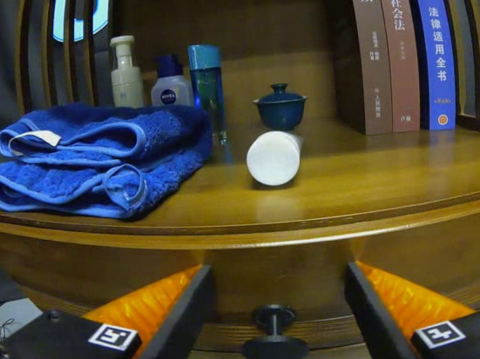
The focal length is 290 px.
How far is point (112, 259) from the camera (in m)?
0.136
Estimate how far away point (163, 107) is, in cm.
25.7
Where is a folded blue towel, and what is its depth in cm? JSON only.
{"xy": [99, 160], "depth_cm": 16.4}
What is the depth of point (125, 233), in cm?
14.7
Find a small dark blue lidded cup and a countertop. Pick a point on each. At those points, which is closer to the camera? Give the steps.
Small dark blue lidded cup: at (280, 107), depth: about 35.4 cm
Countertop: at (395, 179), depth: about 18.6 cm
Compare the depths: 18.6 < 35.4
Answer: countertop
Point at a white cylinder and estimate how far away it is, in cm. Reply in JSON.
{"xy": [274, 157], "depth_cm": 18.4}
